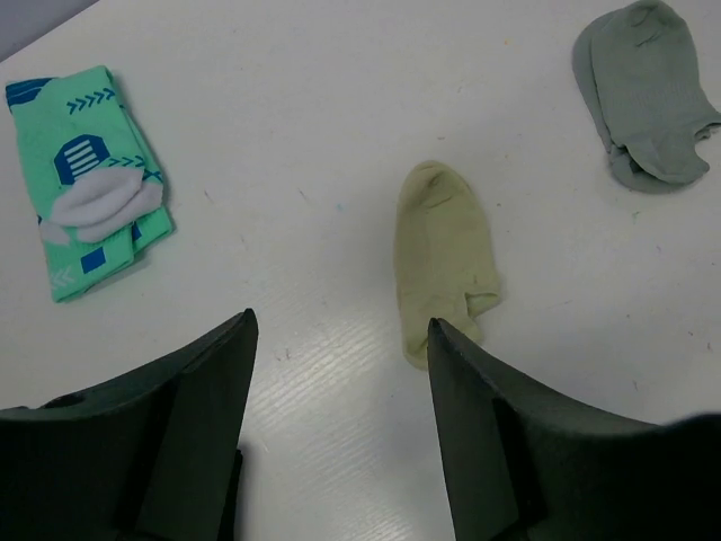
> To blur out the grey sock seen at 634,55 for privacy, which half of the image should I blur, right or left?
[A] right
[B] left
[A]
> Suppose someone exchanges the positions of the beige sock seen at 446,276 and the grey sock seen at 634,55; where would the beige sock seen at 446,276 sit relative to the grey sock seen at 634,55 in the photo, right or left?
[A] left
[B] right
[B]
